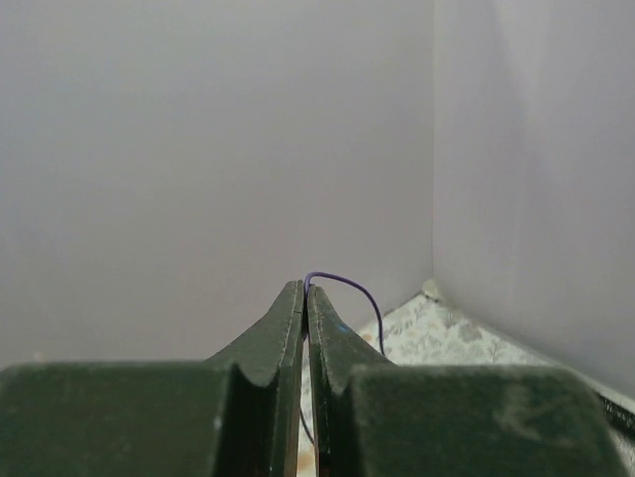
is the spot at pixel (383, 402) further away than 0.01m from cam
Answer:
yes
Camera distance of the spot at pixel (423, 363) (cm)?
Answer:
85.3
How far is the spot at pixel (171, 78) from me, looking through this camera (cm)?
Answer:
55.5
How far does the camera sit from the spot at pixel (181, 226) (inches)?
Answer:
24.8
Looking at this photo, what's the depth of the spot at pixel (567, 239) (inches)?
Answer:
29.0
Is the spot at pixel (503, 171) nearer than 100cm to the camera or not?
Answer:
yes
